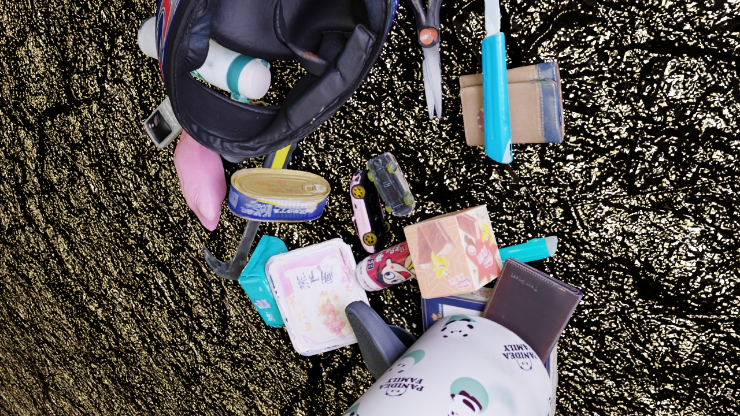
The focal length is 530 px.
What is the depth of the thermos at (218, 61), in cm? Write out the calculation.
Opposite edges: (137, 35), (269, 87)
True size across the line of sight: about 21.6 cm
Size in pixels = sqrt((269 - 137)^2 + (87 - 35)^2) = 142 px
Distance from the camera = focal length * true size / size in pixels = 530 * 21.6 / 142 = 80.6 cm
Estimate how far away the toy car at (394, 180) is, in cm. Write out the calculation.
Opposite edges: (375, 156), (405, 215)
True size across the line of sight: about 9.1 cm
Size in pixels = sqrt((405 - 375)^2 + (215 - 156)^2) = 66 px
Distance from the camera = focal length * true size / size in pixels = 530 * 9.1 / 66 = 73.1 cm
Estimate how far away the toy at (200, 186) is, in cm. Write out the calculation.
Opposite edges: (183, 130), (212, 230)
True size across the line of sight: about 17.4 cm
Size in pixels = sqrt((212 - 183)^2 + (230 - 130)^2) = 104 px
Distance from the camera = focal length * true size / size in pixels = 530 * 17.4 / 104 = 88.7 cm
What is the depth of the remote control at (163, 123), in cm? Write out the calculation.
Opposite edges: (167, 97), (159, 148)
True size across the line of sight: about 9.0 cm
Size in pixels = sqrt((167 - 159)^2 + (148 - 97)^2) = 52 px
Distance from the camera = focal length * true size / size in pixels = 530 * 9.0 / 52 = 91.7 cm
